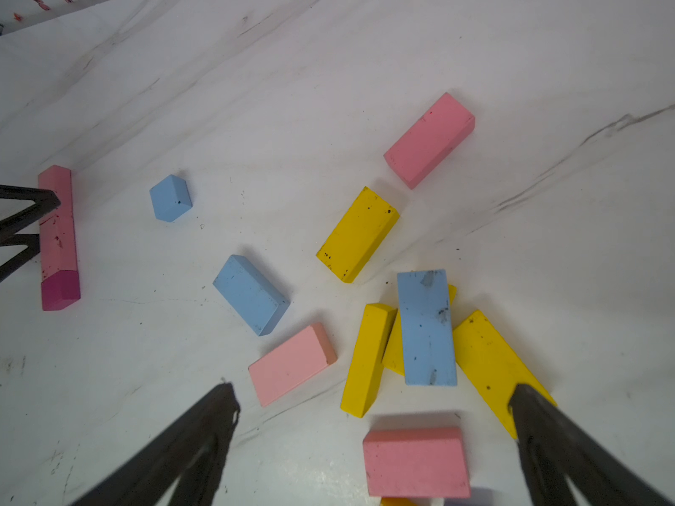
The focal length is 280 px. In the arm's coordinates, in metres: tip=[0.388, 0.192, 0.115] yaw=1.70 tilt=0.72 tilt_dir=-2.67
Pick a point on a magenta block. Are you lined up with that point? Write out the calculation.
Magenta block: pixel (60, 291)
Spot straight below the gripper: (407, 364)
Error right in the image ~ -0.345 m
Error up in the image ~ 0.041 m
Image right, in the arm's axes = (cos(yaw), sin(yaw)) = (cos(1.70), sin(1.70)) = (-0.129, 0.992)
Image up, in the arm's axes = (-sin(yaw), cos(yaw)) = (-0.992, -0.129)
Move = error right * image right + error up * image up = -0.345 * (-0.129, 0.992) + 0.041 * (-0.992, -0.129) = (0.004, -0.348) m
Target = tip + move = (0.388, 0.192) + (0.004, -0.348) = (0.392, -0.156) m
Length of the move = sqrt(0.004**2 + (-0.348)**2) = 0.348 m
Lined up (within 0.02 m)? 0.348 >= 0.02, so no
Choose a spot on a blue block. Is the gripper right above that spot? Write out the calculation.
Blue block: pixel (426, 328)
Spot straight below the gripper: (407, 364)
Error right in the image ~ 0.012 m
Error up in the image ~ 0.019 m
Image right, in the arm's axes = (cos(yaw), sin(yaw)) = (cos(1.70), sin(1.70)) = (-0.129, 0.992)
Image up, in the arm's axes = (-sin(yaw), cos(yaw)) = (-0.992, -0.129)
Move = error right * image right + error up * image up = 0.012 * (-0.129, 0.992) + 0.019 * (-0.992, -0.129) = (-0.020, 0.009) m
Target = tip + move = (0.388, 0.192) + (-0.020, 0.009) = (0.368, 0.201) m
Length of the move = sqrt((-0.020)**2 + 0.009**2) = 0.022 m
Lined up (within 0.02 m)? 0.022 >= 0.02, so no
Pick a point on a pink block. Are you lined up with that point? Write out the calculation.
Pink block: pixel (414, 460)
Spot straight below the gripper: (407, 364)
Error right in the image ~ 0.001 m
Error up in the image ~ -0.053 m
Image right, in the arm's axes = (cos(yaw), sin(yaw)) = (cos(1.70), sin(1.70)) = (-0.129, 0.992)
Image up, in the arm's axes = (-sin(yaw), cos(yaw)) = (-0.992, -0.129)
Move = error right * image right + error up * image up = 0.001 * (-0.129, 0.992) + (-0.053) * (-0.992, -0.129) = (0.052, 0.008) m
Target = tip + move = (0.388, 0.192) + (0.052, 0.008) = (0.440, 0.200) m
Length of the move = sqrt(0.052**2 + 0.008**2) = 0.053 m
Lined up (within 0.02 m)? 0.053 >= 0.02, so no
